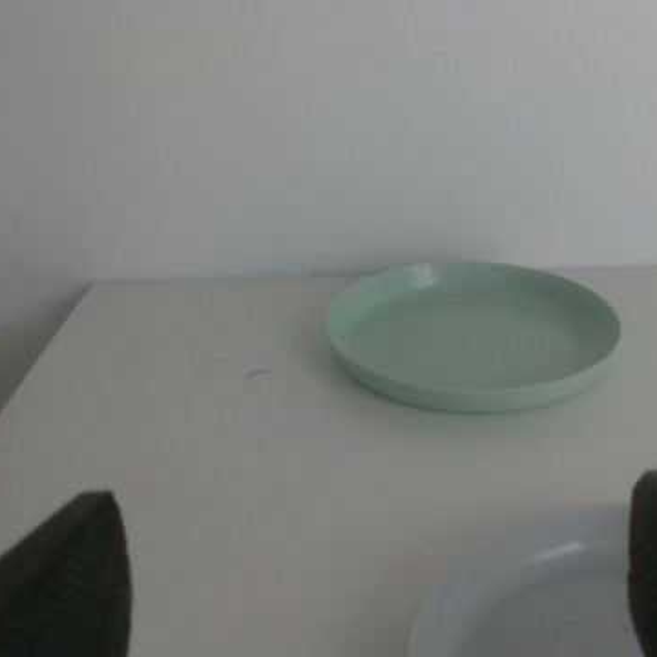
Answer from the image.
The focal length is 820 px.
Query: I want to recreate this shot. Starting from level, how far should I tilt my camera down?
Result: 26°.
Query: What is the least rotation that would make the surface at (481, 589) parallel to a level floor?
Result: 28°.
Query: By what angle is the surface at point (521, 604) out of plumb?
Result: 89°.
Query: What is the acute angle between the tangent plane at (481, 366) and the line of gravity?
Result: 89°.
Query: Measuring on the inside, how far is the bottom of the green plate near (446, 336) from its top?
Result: 1.6 centimeters.
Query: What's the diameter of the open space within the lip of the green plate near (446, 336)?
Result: 17.8 centimeters.
